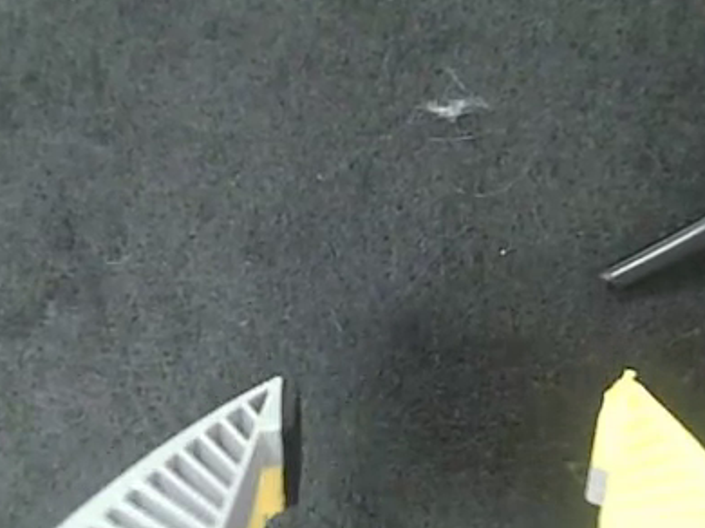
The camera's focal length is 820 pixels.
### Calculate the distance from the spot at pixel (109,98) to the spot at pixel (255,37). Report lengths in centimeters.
2.9

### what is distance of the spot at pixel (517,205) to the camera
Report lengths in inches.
5.7

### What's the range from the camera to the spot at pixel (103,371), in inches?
5.9

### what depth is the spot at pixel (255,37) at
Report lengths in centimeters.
14.6

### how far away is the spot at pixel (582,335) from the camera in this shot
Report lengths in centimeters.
14.4

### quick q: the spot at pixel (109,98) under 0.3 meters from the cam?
Yes.

